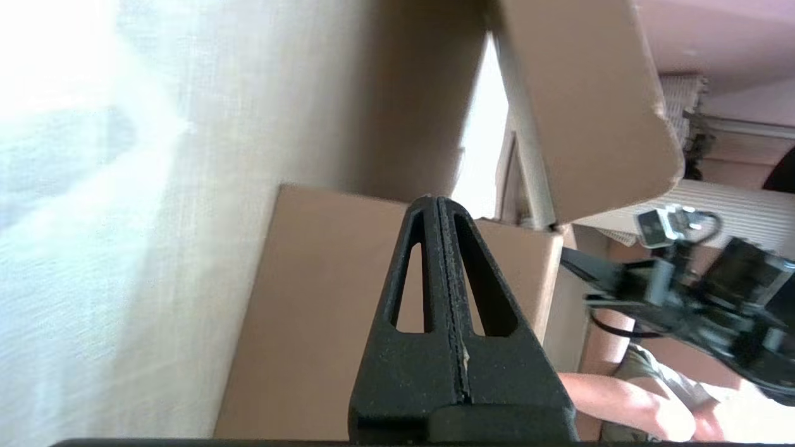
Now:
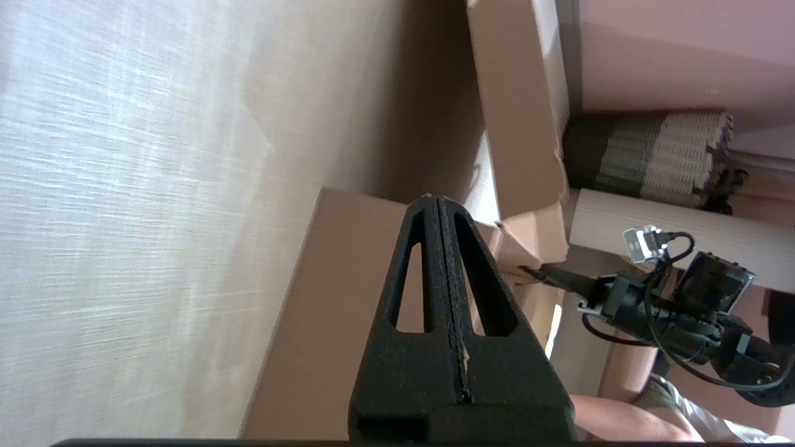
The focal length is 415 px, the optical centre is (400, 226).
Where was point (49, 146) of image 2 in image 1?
out of view
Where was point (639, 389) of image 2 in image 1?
[618, 360]
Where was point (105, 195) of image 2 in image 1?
out of view
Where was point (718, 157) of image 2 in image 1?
[694, 122]
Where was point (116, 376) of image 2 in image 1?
out of view
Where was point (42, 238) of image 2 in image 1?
out of view
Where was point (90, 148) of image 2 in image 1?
out of view
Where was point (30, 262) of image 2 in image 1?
out of view
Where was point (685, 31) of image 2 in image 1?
out of view
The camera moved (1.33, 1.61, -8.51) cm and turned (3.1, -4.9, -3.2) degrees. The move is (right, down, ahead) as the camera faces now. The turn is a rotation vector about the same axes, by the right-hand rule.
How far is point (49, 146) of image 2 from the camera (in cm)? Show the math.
Same point in image 1: out of view, so can't triangulate
Depth ≈ 14.6 cm
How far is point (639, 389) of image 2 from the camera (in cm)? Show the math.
Same point in image 1: (618, 360)
Lens distortion: small
Corrected for the turn = (618, 360) rotated by (-3.1, 4.9, 3.2) degrees = (661, 407)
Disparity in x = 661 - 639 = 22 px
Pixels from centre = 661 - 400 = 261 px
Depth = (focal length * move right - pixels from centre * move ahead) / disparity = (415 * 1.33 - 261 * (-8.51)) / 22 = (551.95 - (-2221.11)) / 22 = 2773.06 / 22 = 126.0 cm
